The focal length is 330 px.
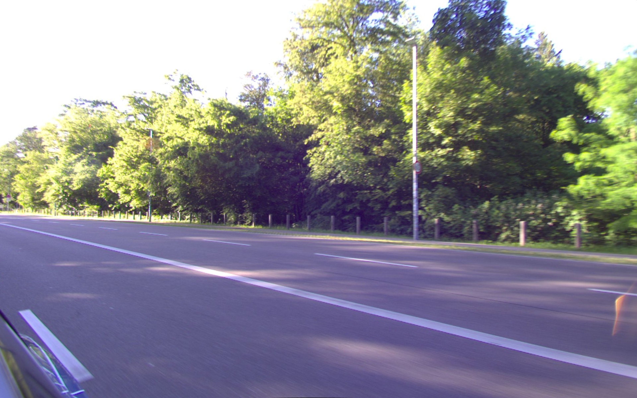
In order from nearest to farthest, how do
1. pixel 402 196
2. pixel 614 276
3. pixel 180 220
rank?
pixel 614 276 → pixel 402 196 → pixel 180 220

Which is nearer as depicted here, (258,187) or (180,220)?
(258,187)

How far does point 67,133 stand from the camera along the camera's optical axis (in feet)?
143

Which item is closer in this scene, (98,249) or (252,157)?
(98,249)

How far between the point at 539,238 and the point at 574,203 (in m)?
1.91

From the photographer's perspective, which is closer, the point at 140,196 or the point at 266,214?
the point at 266,214

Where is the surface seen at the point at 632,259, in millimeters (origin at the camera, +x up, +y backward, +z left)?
(-1435, -7933, -7653)

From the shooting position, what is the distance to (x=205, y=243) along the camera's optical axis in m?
11.8

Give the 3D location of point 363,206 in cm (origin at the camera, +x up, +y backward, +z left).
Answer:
(-44, -1806, -275)

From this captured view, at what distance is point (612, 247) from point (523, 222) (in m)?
2.75

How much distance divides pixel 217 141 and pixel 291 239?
12104 millimetres

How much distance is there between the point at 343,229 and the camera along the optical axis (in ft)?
61.7

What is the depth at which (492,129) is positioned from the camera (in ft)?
46.1

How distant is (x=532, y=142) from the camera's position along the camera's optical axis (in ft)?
64.2

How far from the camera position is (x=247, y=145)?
21.4 metres

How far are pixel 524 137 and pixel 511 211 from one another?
17.7ft

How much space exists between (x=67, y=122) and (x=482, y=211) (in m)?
47.6

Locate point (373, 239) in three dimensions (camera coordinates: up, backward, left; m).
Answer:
(-1.61, -13.26, -2.41)

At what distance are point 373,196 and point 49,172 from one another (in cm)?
5460

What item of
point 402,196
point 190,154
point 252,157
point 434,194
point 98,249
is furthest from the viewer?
point 252,157

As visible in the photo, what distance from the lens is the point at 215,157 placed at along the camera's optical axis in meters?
20.4

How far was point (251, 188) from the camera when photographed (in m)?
22.5

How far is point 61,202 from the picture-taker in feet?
160
